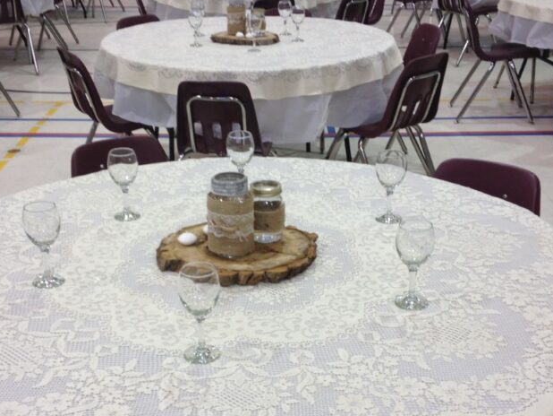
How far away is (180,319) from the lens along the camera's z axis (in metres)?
1.70

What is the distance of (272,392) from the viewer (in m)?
1.44

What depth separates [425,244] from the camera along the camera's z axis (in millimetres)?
1737

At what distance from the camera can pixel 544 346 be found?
159 cm

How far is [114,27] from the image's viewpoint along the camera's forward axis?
10.0m

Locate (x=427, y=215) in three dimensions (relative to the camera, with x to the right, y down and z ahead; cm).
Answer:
(43, 2, 226)

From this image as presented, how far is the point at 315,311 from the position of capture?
5.68 ft

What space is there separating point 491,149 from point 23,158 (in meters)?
3.27

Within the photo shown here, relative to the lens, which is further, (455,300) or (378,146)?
(378,146)

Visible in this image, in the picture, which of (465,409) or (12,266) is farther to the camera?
(12,266)

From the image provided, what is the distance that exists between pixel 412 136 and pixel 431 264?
106 inches

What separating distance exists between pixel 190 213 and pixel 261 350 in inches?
31.4

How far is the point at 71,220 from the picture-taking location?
7.38ft

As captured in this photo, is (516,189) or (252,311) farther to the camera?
(516,189)

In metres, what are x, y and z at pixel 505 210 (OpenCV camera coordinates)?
(0.65, 0.01, 2.28)

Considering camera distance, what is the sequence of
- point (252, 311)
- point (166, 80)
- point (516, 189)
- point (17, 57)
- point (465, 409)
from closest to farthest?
point (465, 409) < point (252, 311) < point (516, 189) < point (166, 80) < point (17, 57)

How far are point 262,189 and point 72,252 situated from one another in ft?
1.71

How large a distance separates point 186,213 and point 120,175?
0.24 m

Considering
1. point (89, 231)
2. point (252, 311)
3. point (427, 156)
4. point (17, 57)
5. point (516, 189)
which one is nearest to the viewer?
point (252, 311)

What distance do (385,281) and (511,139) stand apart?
4245mm

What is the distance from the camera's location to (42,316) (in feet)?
5.64

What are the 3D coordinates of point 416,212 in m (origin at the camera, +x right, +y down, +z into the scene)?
(0.40, 0.02, 2.28)

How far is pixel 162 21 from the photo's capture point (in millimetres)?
5295
